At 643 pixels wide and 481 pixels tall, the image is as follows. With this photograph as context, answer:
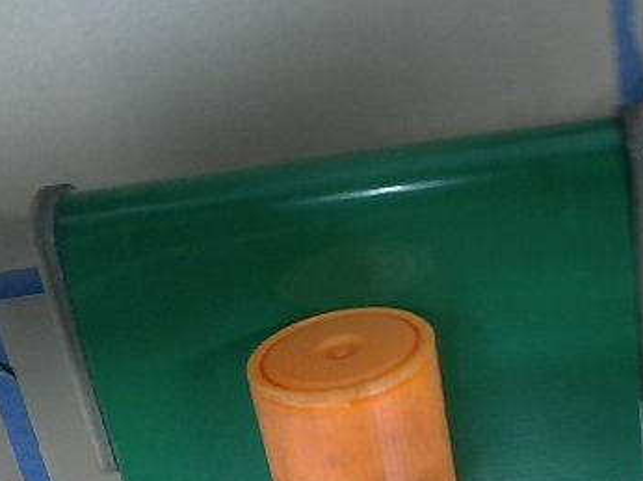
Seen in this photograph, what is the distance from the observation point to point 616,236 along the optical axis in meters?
0.214

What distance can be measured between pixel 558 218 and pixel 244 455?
0.111 metres

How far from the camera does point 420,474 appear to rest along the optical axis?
20.1cm

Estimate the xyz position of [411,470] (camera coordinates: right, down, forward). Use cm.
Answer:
(2.1, 5.4, 19.9)

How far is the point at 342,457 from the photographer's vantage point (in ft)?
0.633

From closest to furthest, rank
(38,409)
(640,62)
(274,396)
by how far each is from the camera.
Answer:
1. (274,396)
2. (640,62)
3. (38,409)

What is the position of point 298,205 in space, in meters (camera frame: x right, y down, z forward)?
(-0.006, -0.009, 0.223)

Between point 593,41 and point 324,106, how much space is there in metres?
0.090

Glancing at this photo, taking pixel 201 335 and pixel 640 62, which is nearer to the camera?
pixel 201 335

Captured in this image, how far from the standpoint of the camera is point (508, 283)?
223 millimetres

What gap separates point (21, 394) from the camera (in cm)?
33.7

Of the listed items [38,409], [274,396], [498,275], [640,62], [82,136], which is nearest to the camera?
[274,396]

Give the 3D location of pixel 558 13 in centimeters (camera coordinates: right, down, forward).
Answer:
(7.5, -7.2, 26.6)

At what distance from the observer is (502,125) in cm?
28.0

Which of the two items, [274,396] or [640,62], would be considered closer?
[274,396]

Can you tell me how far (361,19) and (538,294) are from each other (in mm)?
109

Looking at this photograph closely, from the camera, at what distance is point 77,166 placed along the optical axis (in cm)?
30.3

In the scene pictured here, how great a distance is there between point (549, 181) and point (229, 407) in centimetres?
10.7

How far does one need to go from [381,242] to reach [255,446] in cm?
7.1

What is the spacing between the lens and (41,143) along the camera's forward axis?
302 mm

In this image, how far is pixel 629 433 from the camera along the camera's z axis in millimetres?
232

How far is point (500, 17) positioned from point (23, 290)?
0.192m
